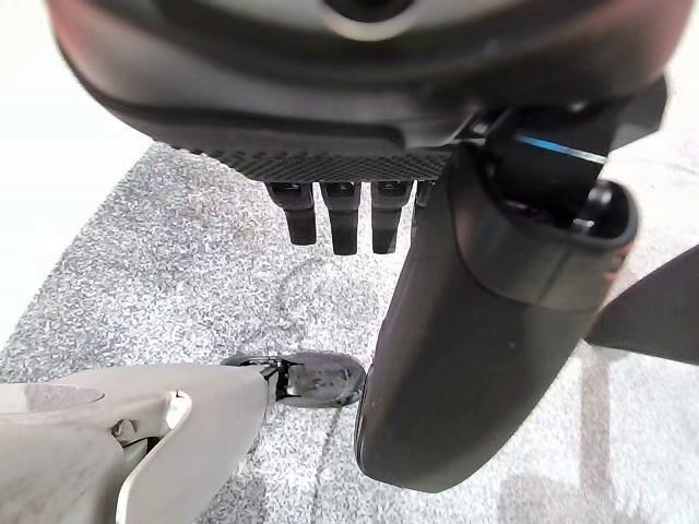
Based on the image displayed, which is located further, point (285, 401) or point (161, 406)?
point (285, 401)

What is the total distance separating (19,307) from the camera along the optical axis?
420mm

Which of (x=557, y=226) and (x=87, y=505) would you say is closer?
(x=557, y=226)

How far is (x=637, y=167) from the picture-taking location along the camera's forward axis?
0.602 metres

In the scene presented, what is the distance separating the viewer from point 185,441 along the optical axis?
0.473ft

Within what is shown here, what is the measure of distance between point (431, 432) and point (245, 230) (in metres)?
0.474

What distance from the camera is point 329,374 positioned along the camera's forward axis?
1.410 ft

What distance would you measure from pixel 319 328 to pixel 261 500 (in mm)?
216

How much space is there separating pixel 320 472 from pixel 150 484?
13.58 inches

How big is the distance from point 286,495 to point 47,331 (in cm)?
36.2

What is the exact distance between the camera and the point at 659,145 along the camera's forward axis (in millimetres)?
626

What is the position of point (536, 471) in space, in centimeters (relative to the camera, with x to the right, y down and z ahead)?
(22.9, 26.0, 44.7)

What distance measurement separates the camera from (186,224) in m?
0.482

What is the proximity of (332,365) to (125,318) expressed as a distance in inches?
10.87

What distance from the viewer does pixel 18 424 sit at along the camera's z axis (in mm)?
100

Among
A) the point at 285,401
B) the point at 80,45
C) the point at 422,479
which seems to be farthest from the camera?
the point at 285,401

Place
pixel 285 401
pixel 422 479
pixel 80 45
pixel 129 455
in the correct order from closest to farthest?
pixel 80 45
pixel 422 479
pixel 129 455
pixel 285 401

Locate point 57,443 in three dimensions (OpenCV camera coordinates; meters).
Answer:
(-0.099, 0.054, 0.107)

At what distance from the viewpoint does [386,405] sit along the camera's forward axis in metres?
0.070

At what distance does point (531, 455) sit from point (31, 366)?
25.55 inches

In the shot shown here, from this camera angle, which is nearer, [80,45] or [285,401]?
[80,45]

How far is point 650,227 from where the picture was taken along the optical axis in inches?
22.26

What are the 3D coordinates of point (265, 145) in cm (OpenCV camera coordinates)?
(-1.8, -2.4, 6.1)
